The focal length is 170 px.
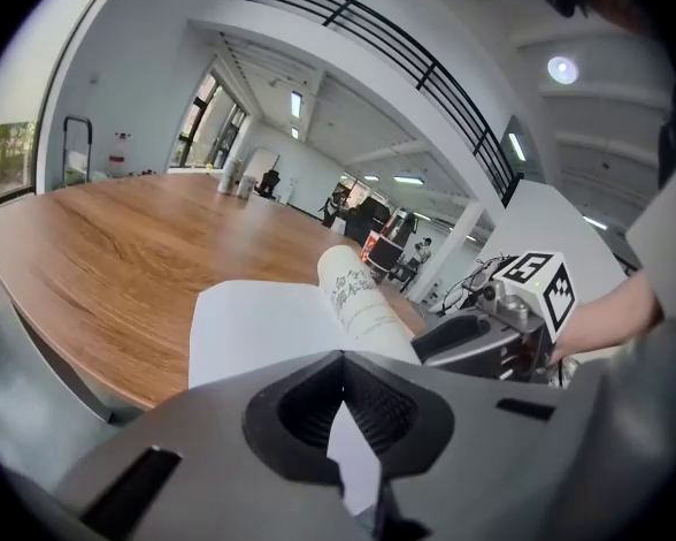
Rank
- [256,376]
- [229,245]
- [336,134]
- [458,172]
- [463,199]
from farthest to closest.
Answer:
[336,134] > [463,199] > [458,172] > [229,245] > [256,376]

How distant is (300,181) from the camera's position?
16.816 feet

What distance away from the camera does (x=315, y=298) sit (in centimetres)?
25.1

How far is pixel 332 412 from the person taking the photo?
8.9cm

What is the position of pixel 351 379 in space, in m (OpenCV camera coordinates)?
(0.008, 0.065, 0.094)

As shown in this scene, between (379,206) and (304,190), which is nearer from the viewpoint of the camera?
(379,206)

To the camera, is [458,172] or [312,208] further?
[312,208]

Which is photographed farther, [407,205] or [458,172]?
[407,205]

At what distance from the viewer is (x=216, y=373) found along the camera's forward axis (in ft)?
0.42

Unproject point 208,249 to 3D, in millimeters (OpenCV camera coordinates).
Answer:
(-233, -37, 268)

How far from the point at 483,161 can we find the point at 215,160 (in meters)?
6.87

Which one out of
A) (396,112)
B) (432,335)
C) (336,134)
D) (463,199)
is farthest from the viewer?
(336,134)

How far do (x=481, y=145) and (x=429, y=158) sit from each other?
1023 millimetres

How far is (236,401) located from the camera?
1.94 inches

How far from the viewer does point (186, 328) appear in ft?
0.47

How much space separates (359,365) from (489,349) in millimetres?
141

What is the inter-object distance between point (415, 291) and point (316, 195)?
13.611 feet

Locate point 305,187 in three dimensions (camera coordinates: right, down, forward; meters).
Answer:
(-1.065, -2.700, 5.206)

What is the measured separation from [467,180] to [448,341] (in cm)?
331.4

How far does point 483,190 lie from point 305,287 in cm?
374.1

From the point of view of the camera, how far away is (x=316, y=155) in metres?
4.84

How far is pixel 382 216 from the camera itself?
68.59 inches

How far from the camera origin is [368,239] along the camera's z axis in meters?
0.70
